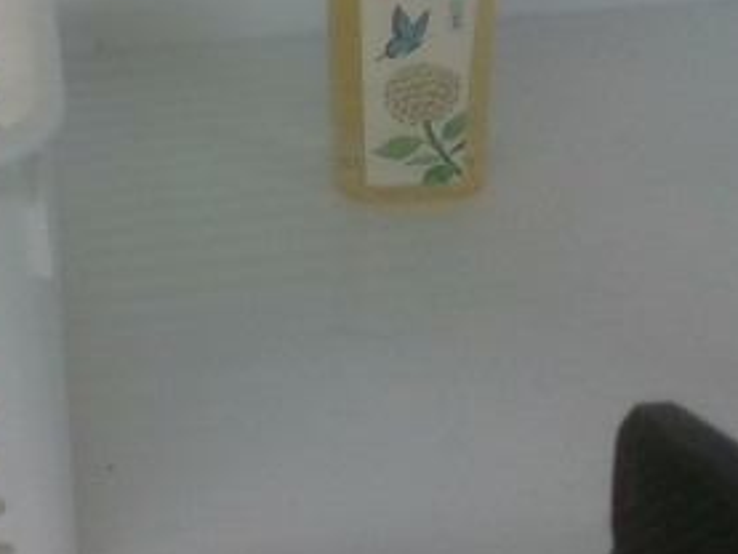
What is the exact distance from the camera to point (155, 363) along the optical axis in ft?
1.291

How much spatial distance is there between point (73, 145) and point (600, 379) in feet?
0.855

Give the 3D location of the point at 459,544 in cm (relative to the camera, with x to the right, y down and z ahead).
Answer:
(2.3, 7.0, 32.8)

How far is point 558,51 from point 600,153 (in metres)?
0.102

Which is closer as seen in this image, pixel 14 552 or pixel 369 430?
pixel 14 552

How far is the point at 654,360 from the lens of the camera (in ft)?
1.286

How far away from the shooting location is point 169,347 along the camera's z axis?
40.0 cm

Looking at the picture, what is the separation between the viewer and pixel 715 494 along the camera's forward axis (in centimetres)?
10.2

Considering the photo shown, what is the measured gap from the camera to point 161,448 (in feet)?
1.177

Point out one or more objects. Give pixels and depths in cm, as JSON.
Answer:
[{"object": "white table", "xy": [699, 251], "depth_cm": 44.5}]

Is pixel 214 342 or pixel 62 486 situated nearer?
pixel 62 486

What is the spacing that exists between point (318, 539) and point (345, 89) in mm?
186

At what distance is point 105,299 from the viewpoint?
1.393ft

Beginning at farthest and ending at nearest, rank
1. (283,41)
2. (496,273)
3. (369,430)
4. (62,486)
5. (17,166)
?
(283,41), (496,273), (369,430), (62,486), (17,166)

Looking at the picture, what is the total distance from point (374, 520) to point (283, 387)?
63 millimetres

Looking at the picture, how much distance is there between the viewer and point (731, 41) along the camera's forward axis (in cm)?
59.9

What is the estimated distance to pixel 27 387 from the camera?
25.6 cm

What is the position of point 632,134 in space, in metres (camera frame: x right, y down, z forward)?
(0.110, -0.060, 0.521)
